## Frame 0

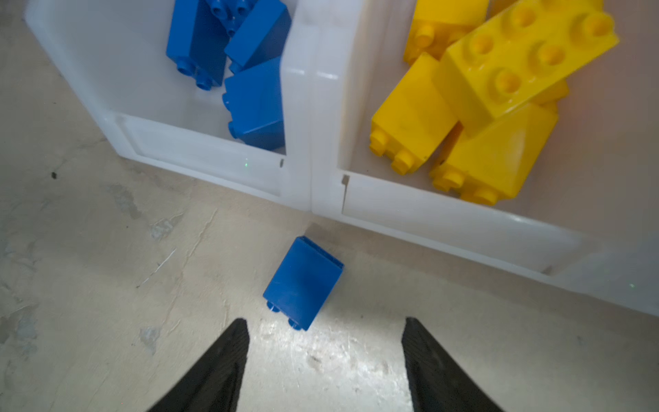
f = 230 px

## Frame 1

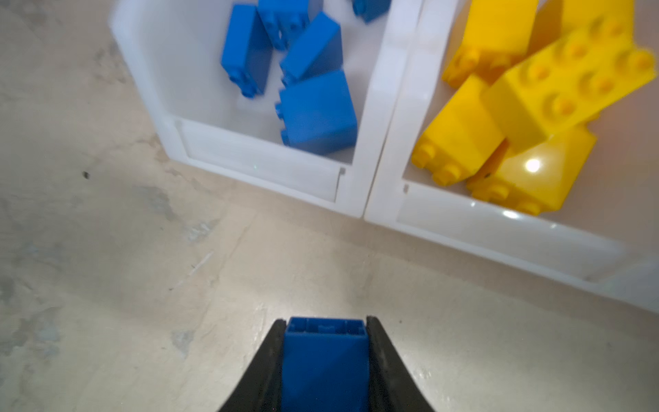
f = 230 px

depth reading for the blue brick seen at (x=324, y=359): 8.0 centimetres
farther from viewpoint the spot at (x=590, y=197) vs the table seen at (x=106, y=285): the table seen at (x=106, y=285)
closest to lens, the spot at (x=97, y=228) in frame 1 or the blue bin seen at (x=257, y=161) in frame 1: the blue bin seen at (x=257, y=161) in frame 1
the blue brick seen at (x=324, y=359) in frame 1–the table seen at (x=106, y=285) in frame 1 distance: 18.7 centimetres
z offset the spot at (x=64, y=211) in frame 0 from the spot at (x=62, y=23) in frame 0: 8.4 centimetres
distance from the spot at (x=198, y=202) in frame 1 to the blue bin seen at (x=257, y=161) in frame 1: 7.6 centimetres
